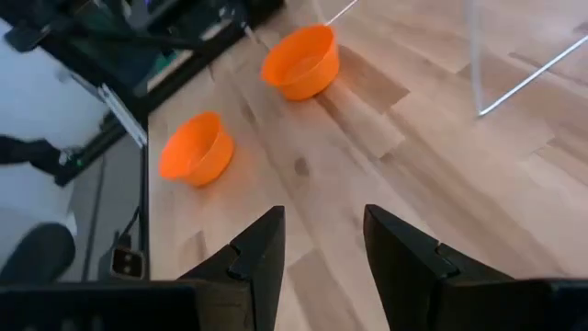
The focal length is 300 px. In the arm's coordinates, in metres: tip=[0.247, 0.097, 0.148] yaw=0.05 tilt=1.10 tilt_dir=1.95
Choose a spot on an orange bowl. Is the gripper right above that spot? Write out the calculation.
Orange bowl: at (300, 64)
Spot straight below the gripper: (431, 304)
Offset right in the image: about -0.108 m
Offset up in the image: about 0.367 m
Image right, in the arm's axes = (cos(yaw), sin(yaw)) = (cos(0.05), sin(0.05)) = (0.999, 0.050)
Image up, in the arm's axes = (-sin(yaw), cos(yaw)) = (-0.050, 0.999)
Move = offset right * image right + offset up * image up = -0.108 * (0.999, 0.050) + 0.367 * (-0.050, 0.999) = (-0.126, 0.361) m
Target = tip + move = (0.247, 0.097) + (-0.126, 0.361) = (0.121, 0.458) m
Length of the move = sqrt((-0.126)^2 + 0.361^2) = 0.382 m
Lined up (within 0.02 m)? 0.382 >= 0.02, so no
